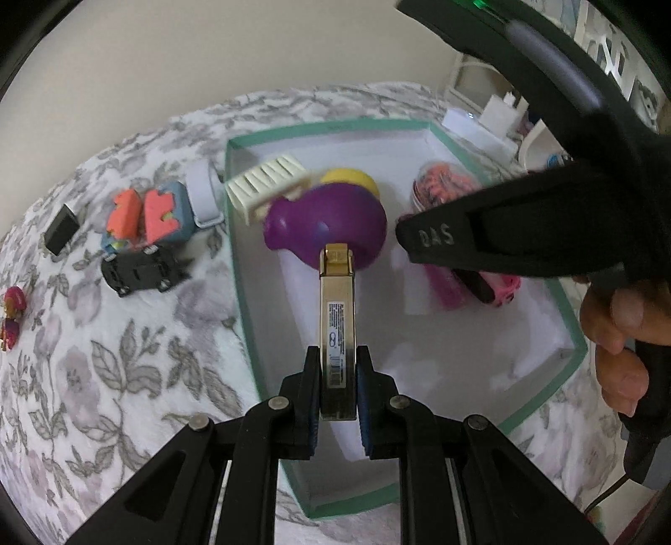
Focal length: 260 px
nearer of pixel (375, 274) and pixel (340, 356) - pixel (340, 356)
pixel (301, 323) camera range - 157 mm
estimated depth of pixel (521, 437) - 126 mm
